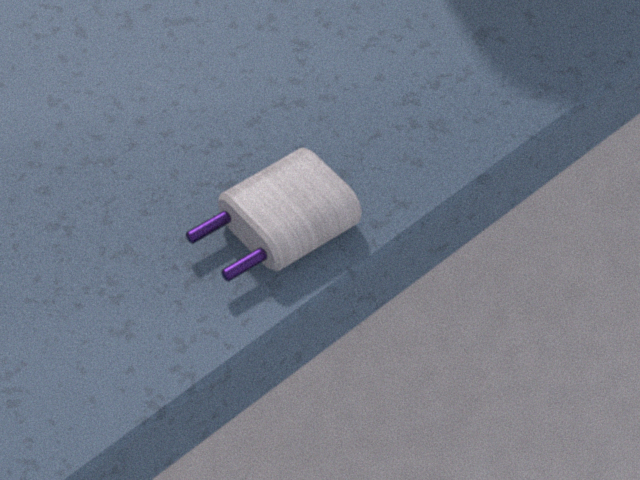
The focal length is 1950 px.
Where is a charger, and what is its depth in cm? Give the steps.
Pixel: (283, 212)
Edges: (248, 178), (296, 259)
Size in the image = √((296 − 248)² + (259 − 178)²) = 94 px
Physical size ≈ 3.1 cm
Depth = focal length × physical size / size in the image = 1950 × 3.1 / 94 = 64.3 cm
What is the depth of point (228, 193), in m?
0.607
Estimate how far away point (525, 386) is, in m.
1.406
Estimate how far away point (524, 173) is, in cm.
64.9
